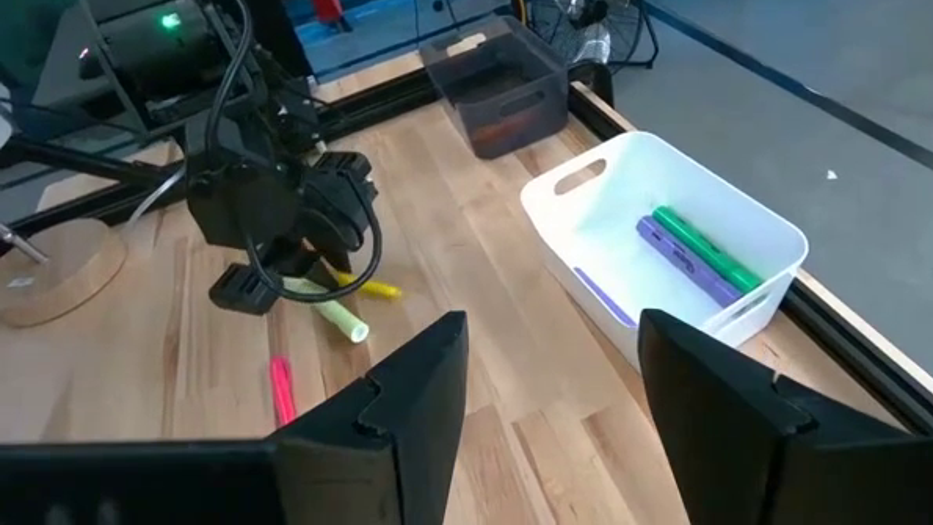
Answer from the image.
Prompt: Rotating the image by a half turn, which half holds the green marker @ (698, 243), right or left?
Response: Left

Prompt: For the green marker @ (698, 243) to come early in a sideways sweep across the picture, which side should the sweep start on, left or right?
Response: Right

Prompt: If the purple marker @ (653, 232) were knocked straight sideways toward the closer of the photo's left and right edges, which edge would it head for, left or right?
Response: Right

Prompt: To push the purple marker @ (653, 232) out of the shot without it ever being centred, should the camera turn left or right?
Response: Left

